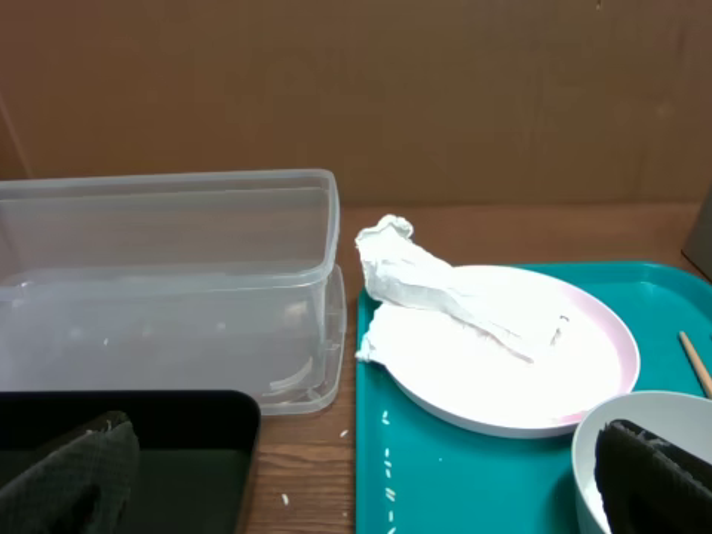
finger-to-white napkin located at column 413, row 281 gap (centimeters): 28.7
